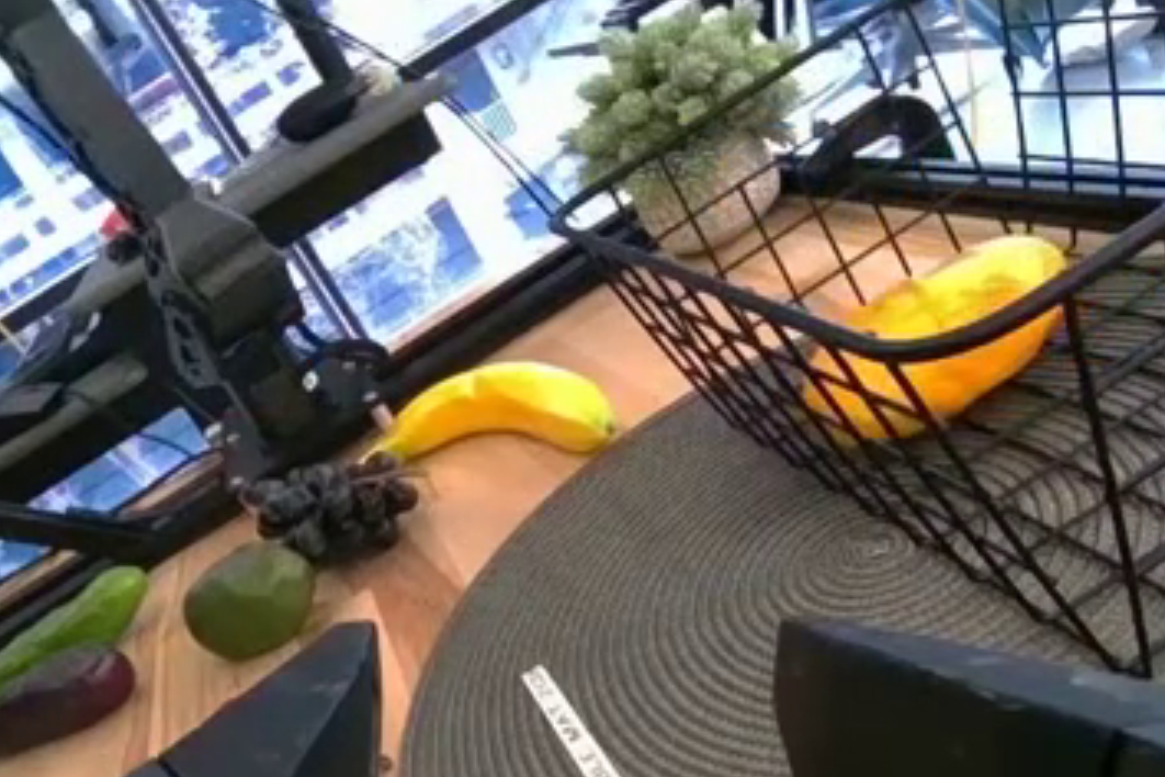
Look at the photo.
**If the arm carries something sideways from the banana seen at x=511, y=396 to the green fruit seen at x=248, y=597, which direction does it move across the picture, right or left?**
Left.

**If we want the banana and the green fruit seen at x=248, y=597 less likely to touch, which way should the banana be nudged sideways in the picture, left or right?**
Right.

